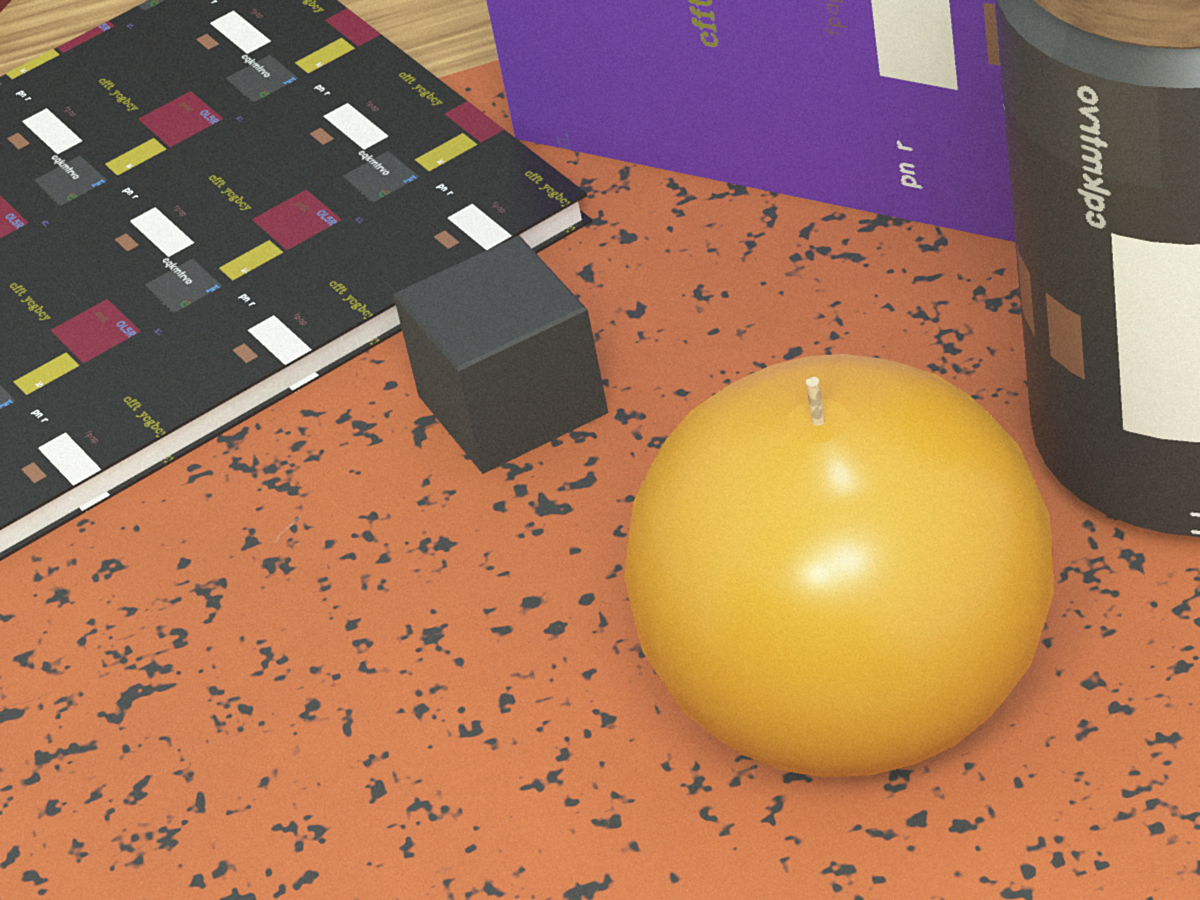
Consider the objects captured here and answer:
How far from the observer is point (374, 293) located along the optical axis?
797mm

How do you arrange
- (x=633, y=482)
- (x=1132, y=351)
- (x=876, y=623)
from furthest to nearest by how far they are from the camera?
1. (x=633, y=482)
2. (x=1132, y=351)
3. (x=876, y=623)

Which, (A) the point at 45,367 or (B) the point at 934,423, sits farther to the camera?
(A) the point at 45,367

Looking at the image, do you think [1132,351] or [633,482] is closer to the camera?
[1132,351]

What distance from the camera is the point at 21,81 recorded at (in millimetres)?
882

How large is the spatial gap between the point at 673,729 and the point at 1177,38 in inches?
6.96

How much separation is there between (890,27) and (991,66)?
25mm

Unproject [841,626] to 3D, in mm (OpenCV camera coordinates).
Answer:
(45, 33, 627)

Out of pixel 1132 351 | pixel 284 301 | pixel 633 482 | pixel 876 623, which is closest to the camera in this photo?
pixel 876 623

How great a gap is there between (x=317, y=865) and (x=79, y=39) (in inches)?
11.62

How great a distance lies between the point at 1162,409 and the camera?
682 mm

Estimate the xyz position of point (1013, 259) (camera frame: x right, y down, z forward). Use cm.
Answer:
(9.6, -4.4, 78.6)

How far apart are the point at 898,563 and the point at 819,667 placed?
2.4 centimetres

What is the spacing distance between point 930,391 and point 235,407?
0.20m

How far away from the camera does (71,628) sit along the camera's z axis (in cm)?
74.3

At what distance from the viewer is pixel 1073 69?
2.081ft

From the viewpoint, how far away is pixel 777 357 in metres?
0.77

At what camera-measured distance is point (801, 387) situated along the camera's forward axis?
2.135 feet

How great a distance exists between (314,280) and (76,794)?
0.15 meters

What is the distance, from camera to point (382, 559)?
74.4 cm

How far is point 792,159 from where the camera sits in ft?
2.64

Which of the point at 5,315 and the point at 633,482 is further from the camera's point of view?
the point at 5,315

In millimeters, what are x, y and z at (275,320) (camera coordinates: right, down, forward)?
(-76, -30, 795)
